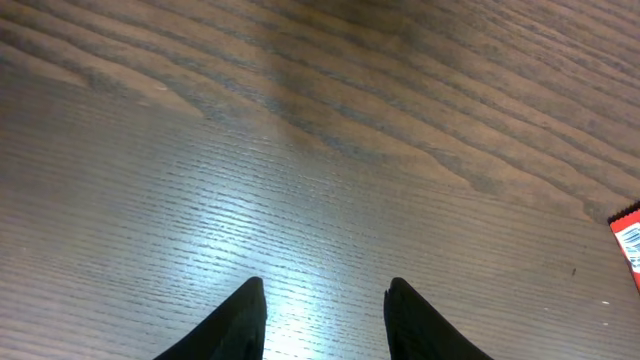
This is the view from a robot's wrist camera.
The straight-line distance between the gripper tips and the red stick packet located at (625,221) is 232 millimetres.
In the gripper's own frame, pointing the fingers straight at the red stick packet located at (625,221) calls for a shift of 200 millimetres right and 45 millimetres down.
